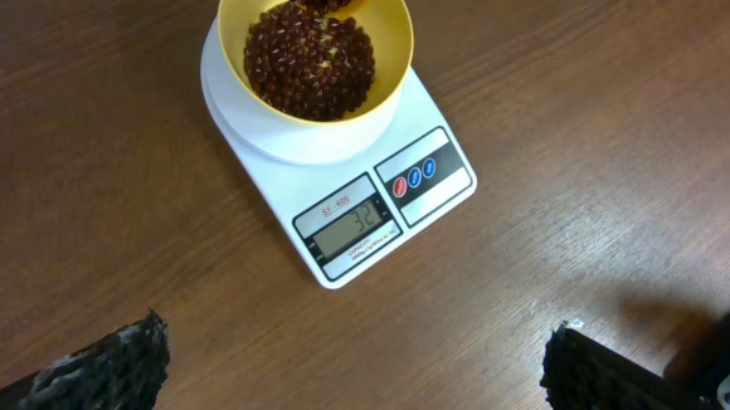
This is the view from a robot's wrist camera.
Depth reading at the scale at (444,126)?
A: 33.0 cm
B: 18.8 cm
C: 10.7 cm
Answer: A
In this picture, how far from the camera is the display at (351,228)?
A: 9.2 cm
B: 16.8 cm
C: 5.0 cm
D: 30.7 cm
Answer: D
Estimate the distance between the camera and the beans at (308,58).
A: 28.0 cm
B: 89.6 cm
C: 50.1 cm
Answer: A
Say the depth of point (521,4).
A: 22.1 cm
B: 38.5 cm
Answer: B
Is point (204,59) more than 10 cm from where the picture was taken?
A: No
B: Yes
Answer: B
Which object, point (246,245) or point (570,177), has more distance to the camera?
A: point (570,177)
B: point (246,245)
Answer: A
